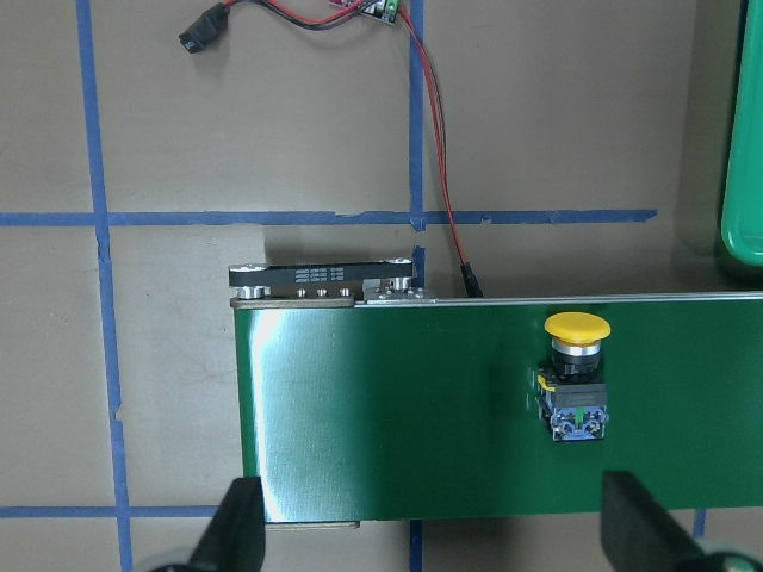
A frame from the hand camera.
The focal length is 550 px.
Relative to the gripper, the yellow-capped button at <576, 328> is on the right.
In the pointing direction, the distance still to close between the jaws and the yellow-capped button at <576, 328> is 0.186 meters.
